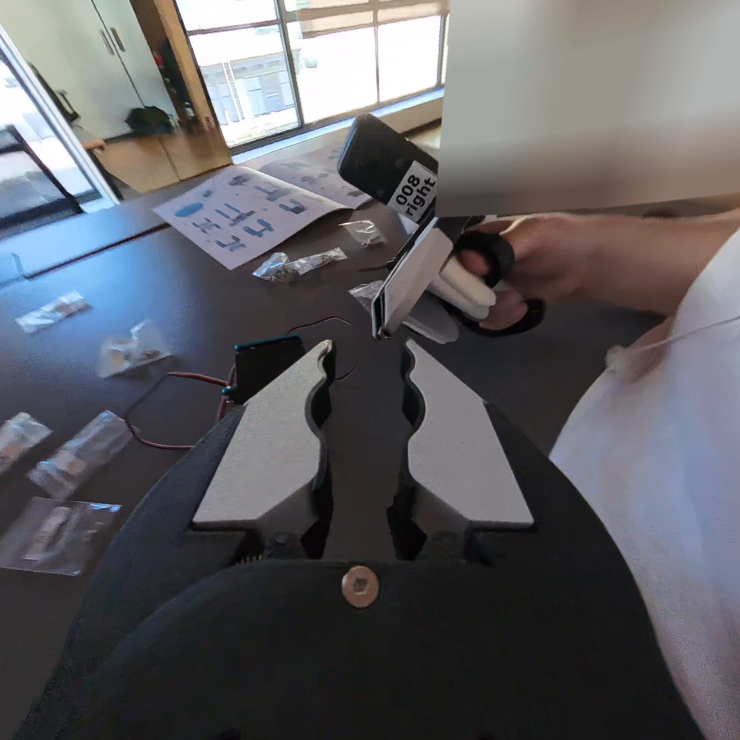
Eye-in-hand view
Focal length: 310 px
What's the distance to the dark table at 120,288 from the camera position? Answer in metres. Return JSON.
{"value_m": 0.373}

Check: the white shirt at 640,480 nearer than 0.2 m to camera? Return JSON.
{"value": true}

